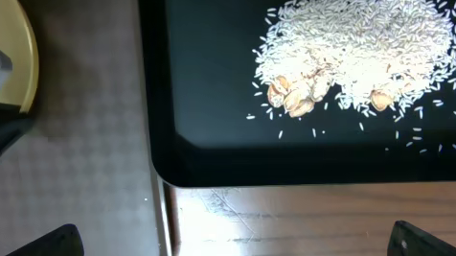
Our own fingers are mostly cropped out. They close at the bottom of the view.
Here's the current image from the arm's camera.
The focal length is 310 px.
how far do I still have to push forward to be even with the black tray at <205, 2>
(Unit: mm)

200

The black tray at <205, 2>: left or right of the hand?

left

